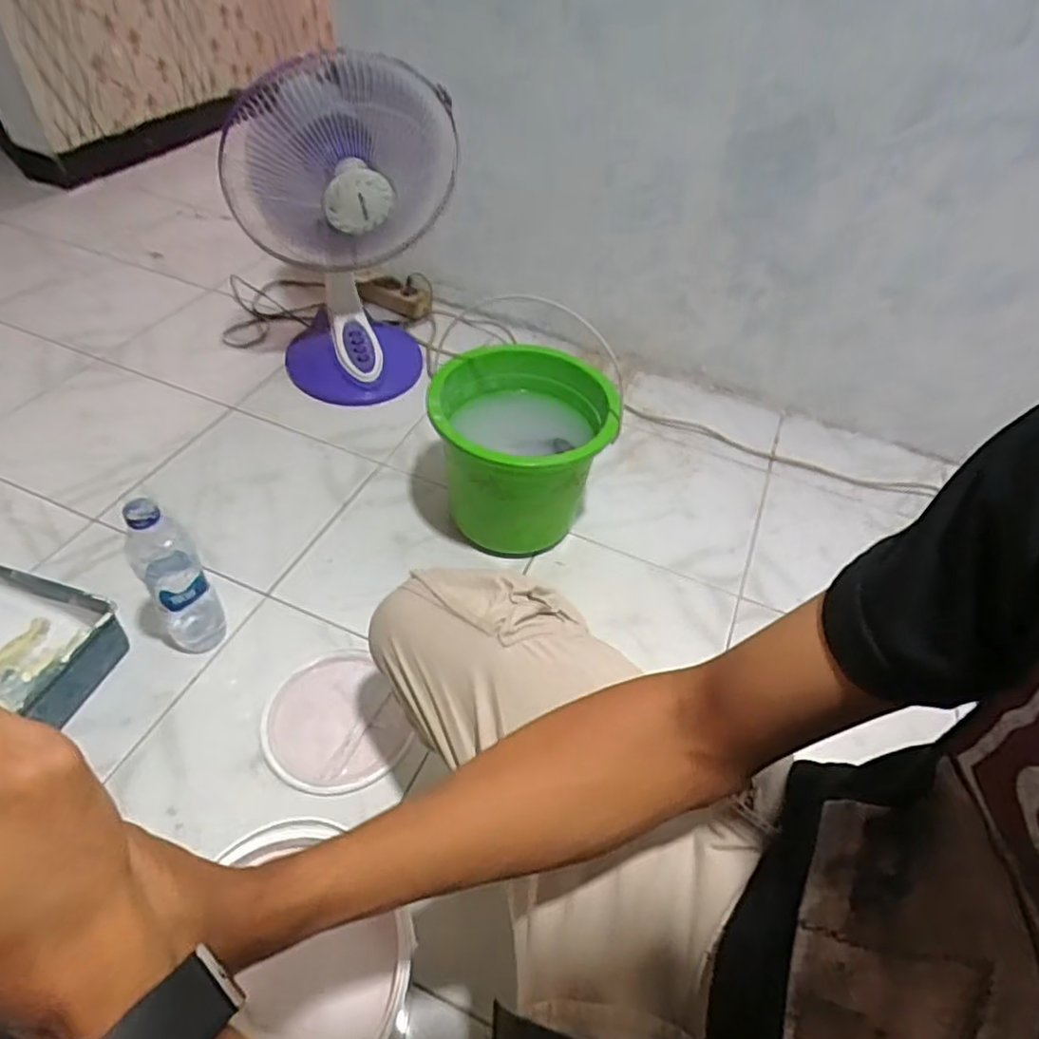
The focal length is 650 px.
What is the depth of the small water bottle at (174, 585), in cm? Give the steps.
Opposite edges: (134, 498), (209, 651)
True size ~ 19.3 cm
Apparent size = sqrt((209 - 134)**2 + (651 - 498)**2) = 170 px
Distance from the camera = focal length * true size / apparent size = 650 * 19.3 / 170 = 73.8 cm
